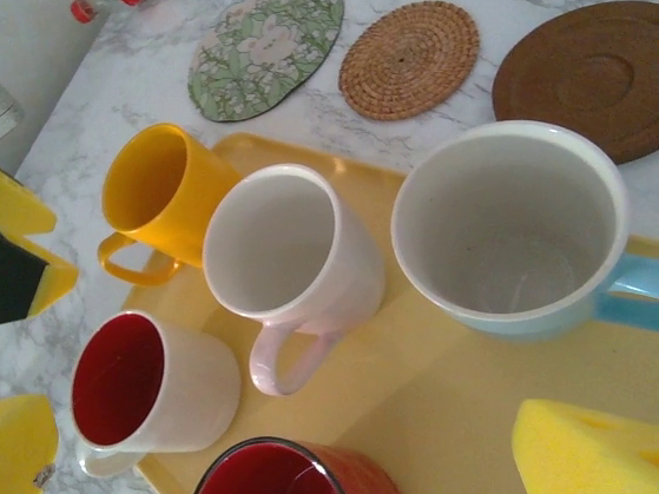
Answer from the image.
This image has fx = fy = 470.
From the camera's spot, on which side of the yellow cup @ (165, 185) should I tell someone to look for the white mug @ (294, 262), left or right? right
With sorted(objs, key=lambda o: -o.x), would the yellow cup @ (165, 185) appear after or before a detection at the image's centre column? after
